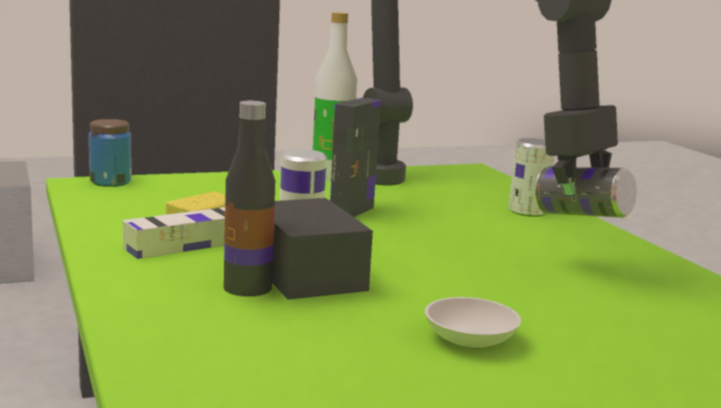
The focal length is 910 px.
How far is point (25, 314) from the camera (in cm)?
326.7
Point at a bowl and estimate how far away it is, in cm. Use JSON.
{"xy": [472, 320], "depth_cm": 104.9}
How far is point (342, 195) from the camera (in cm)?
143.0
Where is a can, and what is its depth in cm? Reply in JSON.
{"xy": [589, 194], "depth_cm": 119.2}
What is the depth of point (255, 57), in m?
2.61
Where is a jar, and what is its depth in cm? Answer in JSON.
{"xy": [110, 153], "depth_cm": 152.0}
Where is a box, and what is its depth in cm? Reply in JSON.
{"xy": [354, 155], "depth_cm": 141.5}
